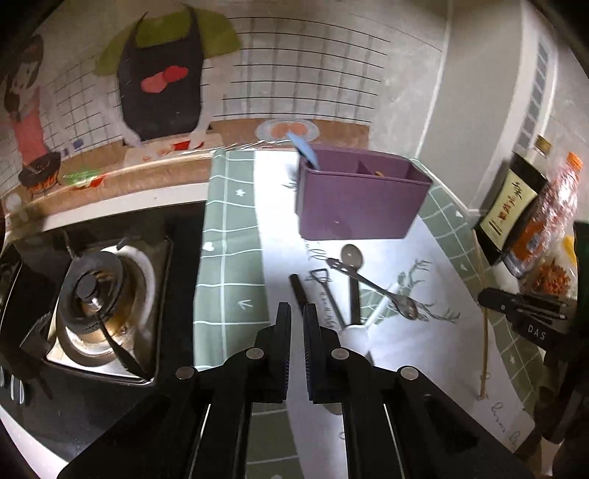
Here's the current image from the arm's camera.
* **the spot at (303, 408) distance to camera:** 0.169 m
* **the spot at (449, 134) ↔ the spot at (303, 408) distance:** 0.521 m
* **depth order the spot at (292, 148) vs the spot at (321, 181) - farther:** The spot at (292, 148)
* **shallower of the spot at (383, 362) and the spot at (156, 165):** The spot at (383, 362)
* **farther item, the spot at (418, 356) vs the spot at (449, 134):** The spot at (449, 134)
